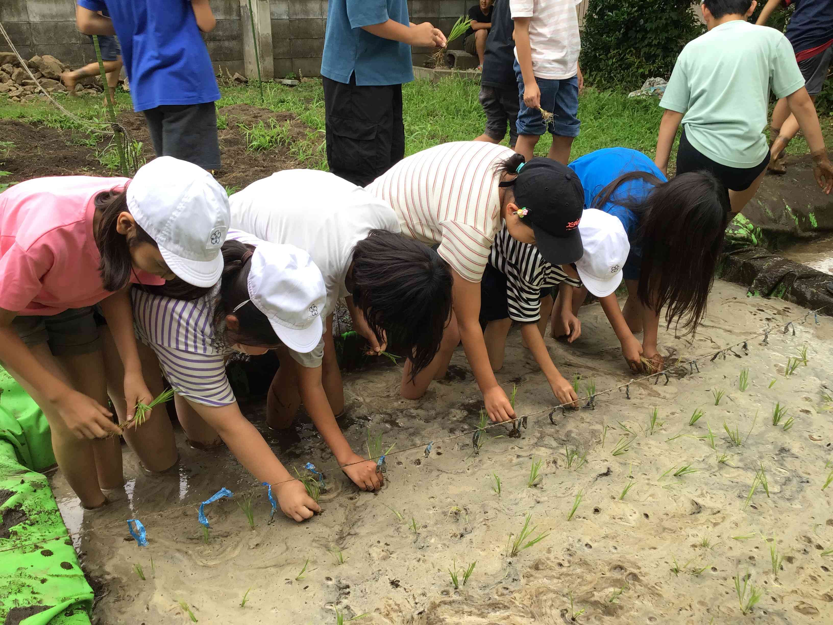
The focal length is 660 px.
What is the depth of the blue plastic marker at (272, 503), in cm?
214.5
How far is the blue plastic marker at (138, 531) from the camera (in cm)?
203.5
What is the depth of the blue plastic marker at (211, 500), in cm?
214.1
